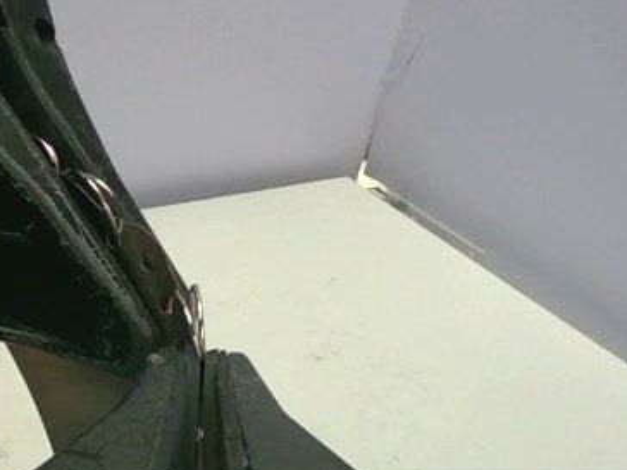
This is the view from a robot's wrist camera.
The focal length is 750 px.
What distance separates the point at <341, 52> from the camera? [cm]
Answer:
About 91.6cm from the camera.
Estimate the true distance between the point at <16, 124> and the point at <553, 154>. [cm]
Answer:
Approximately 74.9cm.
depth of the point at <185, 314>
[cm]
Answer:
15.6cm from the camera.
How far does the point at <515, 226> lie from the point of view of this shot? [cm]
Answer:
88.0cm.
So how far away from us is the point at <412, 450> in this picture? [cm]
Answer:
Around 57.2cm.
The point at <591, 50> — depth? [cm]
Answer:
About 77.7cm.
